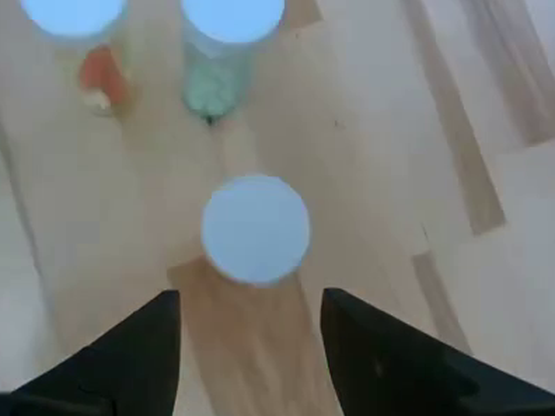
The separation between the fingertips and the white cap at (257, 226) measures 2 cm.
